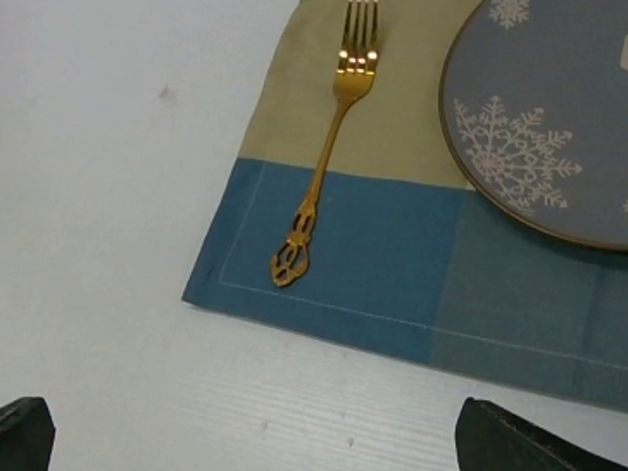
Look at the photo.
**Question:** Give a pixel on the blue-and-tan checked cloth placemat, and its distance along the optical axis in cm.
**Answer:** (480, 318), 37.4 cm

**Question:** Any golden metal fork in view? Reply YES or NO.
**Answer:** YES

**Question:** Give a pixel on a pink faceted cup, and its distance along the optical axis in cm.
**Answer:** I'd need a view that shows the pink faceted cup, and this one doesn't.

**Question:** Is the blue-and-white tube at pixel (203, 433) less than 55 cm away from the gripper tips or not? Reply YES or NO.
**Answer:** I don't see any blue-and-white tube in this image.

